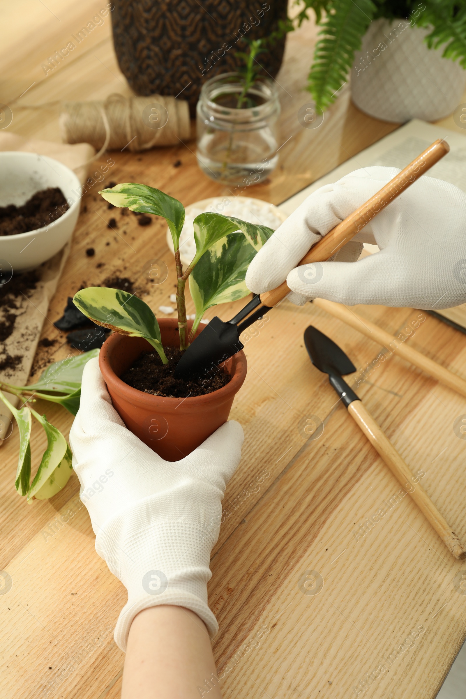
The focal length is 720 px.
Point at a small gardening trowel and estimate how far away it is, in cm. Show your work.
Position in the image: (326, 248)
Edge pixels: (177, 376), (445, 143)
Size in the image = √((445 − 177)² + (376 − 143)²) = 355 px
Actual size ≈ 17.0 cm
Depth = focal length × actual size / size in the image = 720 × 17.0 / 355 = 34.5 cm
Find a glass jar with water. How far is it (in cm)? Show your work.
Position in the image: (237, 128)
Edge pixels: (237, 74), (237, 183)
Size in the image = 183 − 74 = 109 px
Actual size ≈ 9.5 cm
Depth = focal length × actual size / size in the image = 720 × 9.5 / 109 = 62.8 cm
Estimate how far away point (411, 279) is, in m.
0.347
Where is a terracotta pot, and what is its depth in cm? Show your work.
Position in the image: (158, 410)
Edge pixels: (100, 356), (216, 428)
Size in the image = √((216 − 100)² + (428 − 356)²) = 137 px
Actual size ≈ 7.0 cm
Depth = focal length × actual size / size in the image = 720 × 7.0 / 137 = 36.8 cm
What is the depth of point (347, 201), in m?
0.347
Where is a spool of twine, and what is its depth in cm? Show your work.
Position in the image: (126, 122)
Edge pixels: (61, 124), (188, 121)
Size in the image = √((188 − 61)² + (124 − 121)²) = 127 px
Actual size ≈ 11.2 cm
Depth = focal length × actual size / size in the image = 720 × 11.2 / 127 = 63.5 cm
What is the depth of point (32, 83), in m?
0.708
